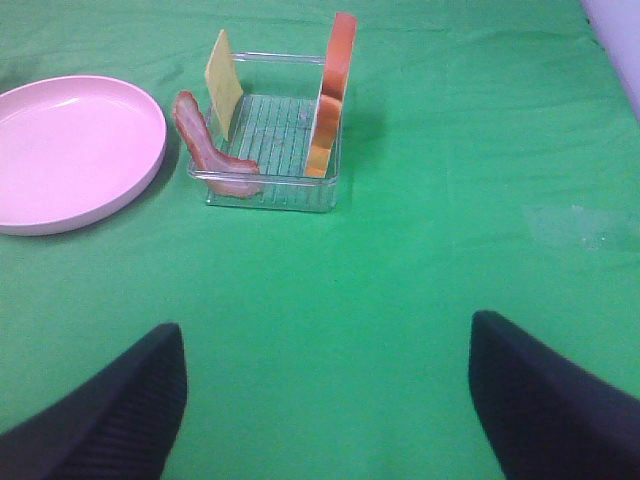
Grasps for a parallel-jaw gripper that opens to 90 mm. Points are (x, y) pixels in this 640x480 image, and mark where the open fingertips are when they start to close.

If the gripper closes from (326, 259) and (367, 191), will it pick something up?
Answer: No

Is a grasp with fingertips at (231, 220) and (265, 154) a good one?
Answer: Yes

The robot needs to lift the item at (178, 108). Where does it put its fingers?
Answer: [[215, 217], [263, 155]]

